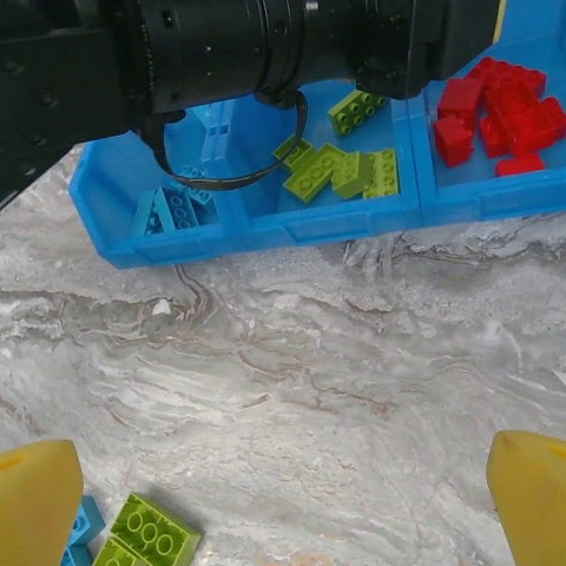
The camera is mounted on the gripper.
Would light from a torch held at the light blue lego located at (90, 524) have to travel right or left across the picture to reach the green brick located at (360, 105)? Right.
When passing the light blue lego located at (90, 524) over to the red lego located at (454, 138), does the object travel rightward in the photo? Yes.
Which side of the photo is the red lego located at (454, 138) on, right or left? Right.
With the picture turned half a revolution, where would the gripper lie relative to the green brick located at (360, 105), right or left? Right.
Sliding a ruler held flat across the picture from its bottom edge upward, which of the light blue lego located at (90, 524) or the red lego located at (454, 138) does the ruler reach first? The light blue lego.
